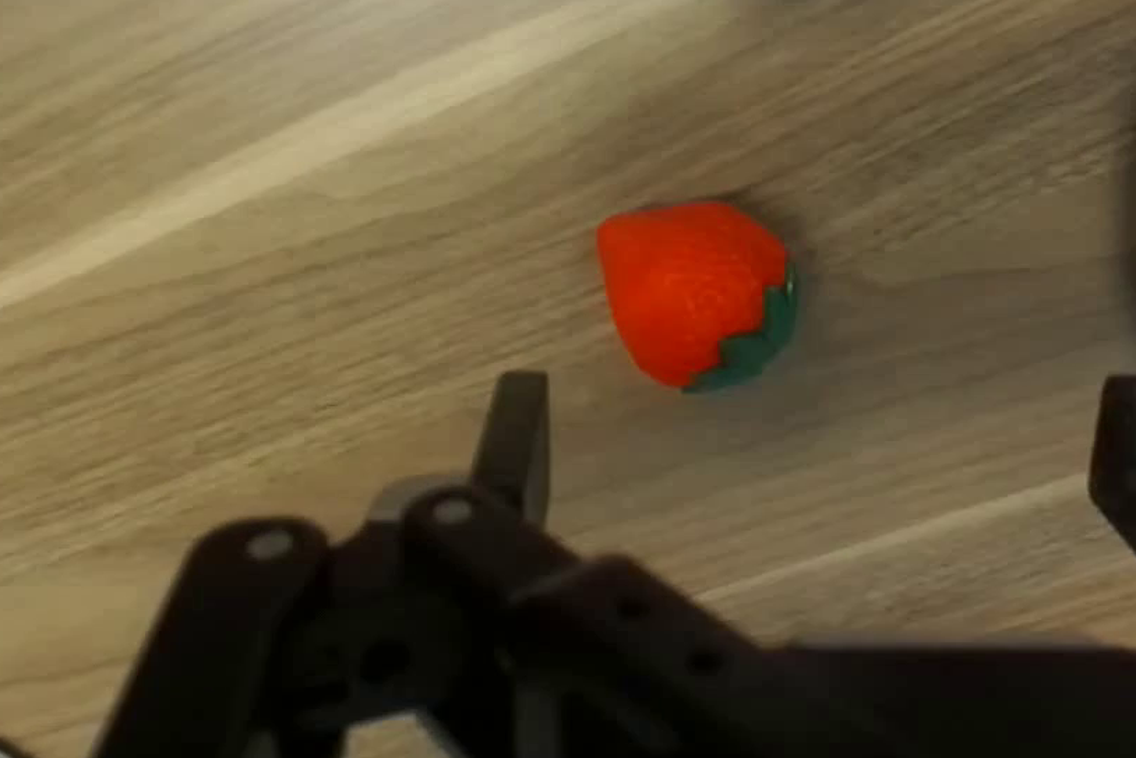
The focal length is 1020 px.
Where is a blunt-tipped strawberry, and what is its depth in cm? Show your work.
Pixel: (691, 292)
Opposite edges: (610, 312), (796, 274)
Apparent size = √((796 − 610)² + (312 − 274)²) = 190 px
Real size ≈ 4.2 cm
Distance from the camera = focal length × real size / apparent size = 1020 × 4.2 / 190 = 22.5 cm
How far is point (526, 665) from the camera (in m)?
0.093
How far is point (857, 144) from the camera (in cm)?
24.5
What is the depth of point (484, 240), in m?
0.262
